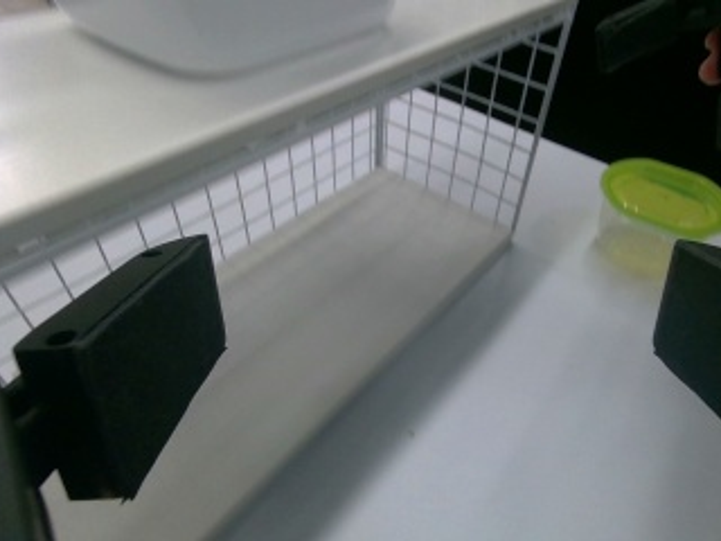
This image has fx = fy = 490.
camera-to-small container seen at x=663, y=204 distance	0.386 m
the point at x=706, y=201-the point at x=248, y=479 closer to camera	The point at x=248, y=479
viewer distance to the point at x=257, y=282	0.367 m
the point at x=384, y=307 depth estimate	0.349 m
the point at x=361, y=183 distance to camera	0.464 m
